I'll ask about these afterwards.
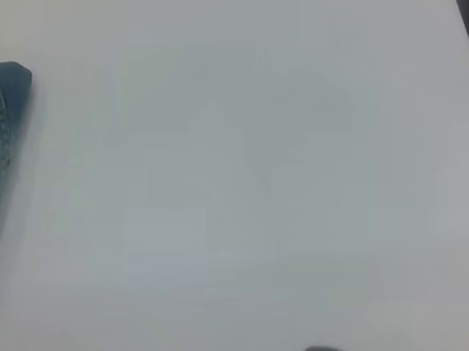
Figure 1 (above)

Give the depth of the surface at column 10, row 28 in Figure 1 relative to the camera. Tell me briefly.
24.3 in, roughly.
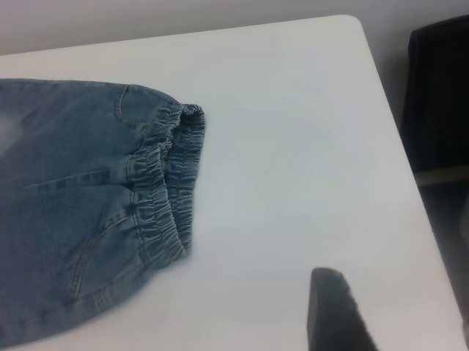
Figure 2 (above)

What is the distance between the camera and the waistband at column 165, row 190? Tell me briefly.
Somewhere near 20.0 in.
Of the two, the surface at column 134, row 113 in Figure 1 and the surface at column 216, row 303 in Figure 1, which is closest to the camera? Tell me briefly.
The surface at column 216, row 303 in Figure 1 sits closer.
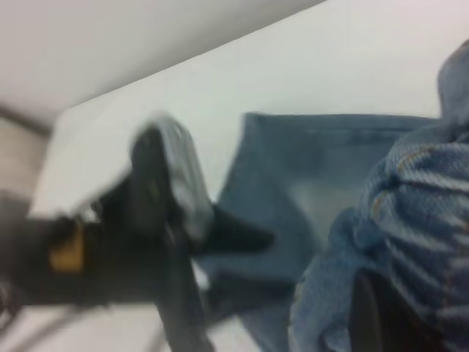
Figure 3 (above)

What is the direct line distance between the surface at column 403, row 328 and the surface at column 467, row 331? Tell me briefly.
Roughly 1.0 in in a straight line.
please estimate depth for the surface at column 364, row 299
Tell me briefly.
4.5 in.
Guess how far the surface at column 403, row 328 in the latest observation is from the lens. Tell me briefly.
3.6 in or so.
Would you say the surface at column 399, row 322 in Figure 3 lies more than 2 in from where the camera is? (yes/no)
Yes.
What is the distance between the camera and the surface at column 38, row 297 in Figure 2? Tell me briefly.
18.0 in, roughly.
